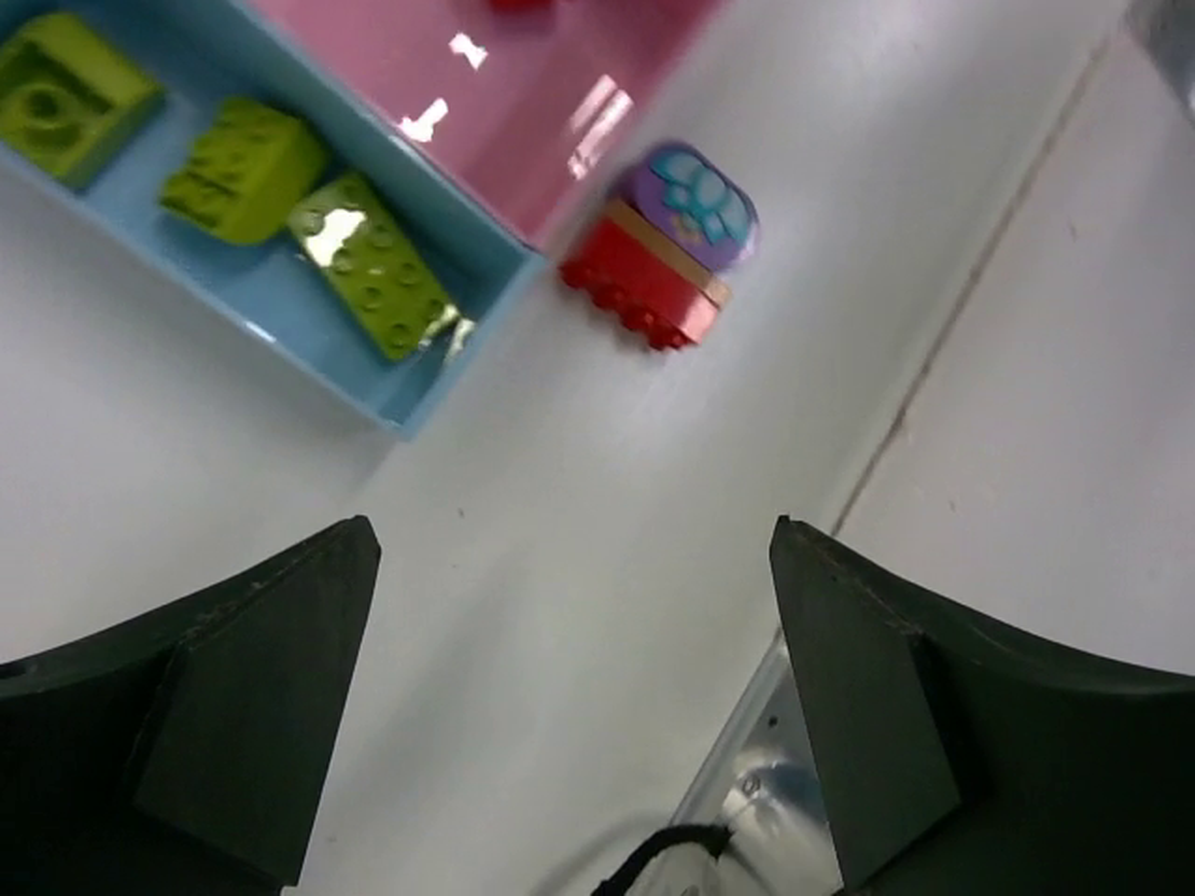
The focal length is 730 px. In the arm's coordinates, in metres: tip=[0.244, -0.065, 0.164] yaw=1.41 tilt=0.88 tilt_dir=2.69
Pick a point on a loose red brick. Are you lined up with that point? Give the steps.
Loose red brick: at (635, 290)
Going straight down, the gripper lands at: (460, 478)
Gap right in the picture ≈ 0.068 m
Gap up in the picture ≈ 0.076 m
Picture right, in the arm's axes = (cos(yaw), sin(yaw)) = (cos(1.41), sin(1.41)) = (0.160, 0.987)
Picture up, in the arm's axes = (-sin(yaw), cos(yaw)) = (-0.987, 0.160)
Move = gap right · picture right + gap up · picture up = 0.068 · (0.160, 0.987) + 0.076 · (-0.987, 0.160) = (-0.064, 0.079) m
New position = tip + move = (0.244, -0.065) + (-0.064, 0.079) = (0.180, 0.014) m
Length of the move = √((-0.064)² + 0.079²) = 0.102 m
Lined up (within 0.02 m)? 0.102 ≥ 0.02, so no
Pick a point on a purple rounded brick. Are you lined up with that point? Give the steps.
Purple rounded brick: at (688, 196)
Going straight down, the gripper lands at: (460, 478)
Gap right in the picture ≈ 0.091 m
Gap up in the picture ≈ 0.115 m
Picture right, in the arm's axes = (cos(yaw), sin(yaw)) = (cos(1.41), sin(1.41)) = (0.160, 0.987)
Picture up, in the arm's axes = (-sin(yaw), cos(yaw)) = (-0.987, 0.160)
Move = gap right · picture right + gap up · picture up = 0.091 · (0.160, 0.987) + 0.115 · (-0.987, 0.160) = (-0.099, 0.108) m
New position = tip + move = (0.244, -0.065) + (-0.099, 0.108) = (0.145, 0.043) m
Length of the move = √((-0.099)² + 0.108²) = 0.147 m
Lined up (within 0.02 m)? 0.147 ≥ 0.02, so no
